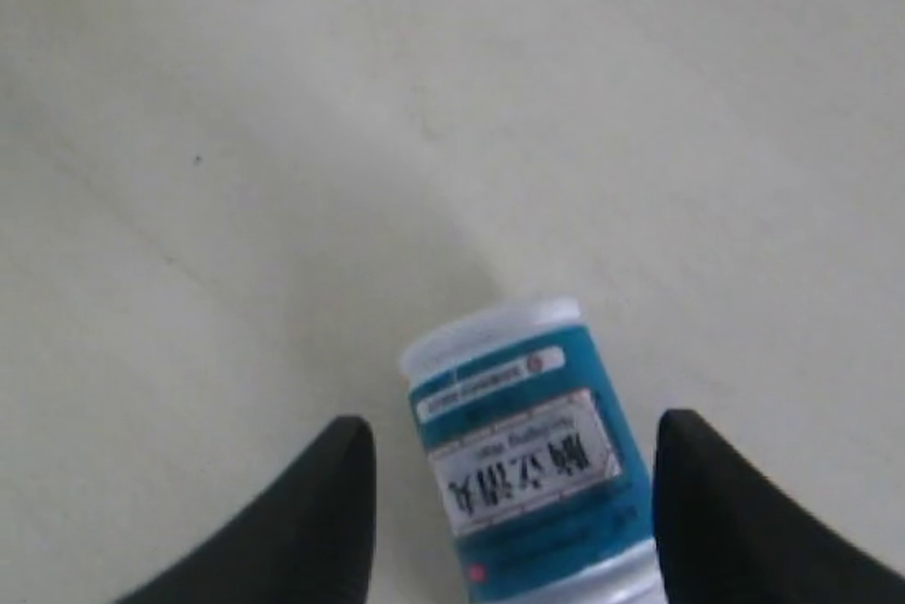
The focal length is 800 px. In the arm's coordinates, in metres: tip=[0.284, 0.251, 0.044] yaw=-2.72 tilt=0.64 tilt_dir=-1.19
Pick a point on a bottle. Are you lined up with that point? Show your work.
Bottle: pixel (524, 486)
Going straight down, the gripper lands at: (513, 471)
Gap right in the picture ≈ 0.001 m
Gap up in the picture ≈ -0.003 m
Picture right, in the arm's axes = (cos(yaw), sin(yaw)) = (cos(-2.72), sin(-2.72)) = (-0.912, -0.409)
Picture up, in the arm's axes = (-sin(yaw), cos(yaw)) = (0.409, -0.912)
Move = gap right × picture right + gap up × picture up = 0.001 × (-0.912, -0.409) + (-0.003) × (0.409, -0.912) = (-0.002, 0.002) m
Target = tip + move = (0.284, 0.251) + (-0.002, 0.002) = (0.282, 0.253) m
Length of the move = √((-0.002)² + 0.002²) = 0.003 m
Lined up (within 0.02 m)? 0.003 < 0.02, so yes
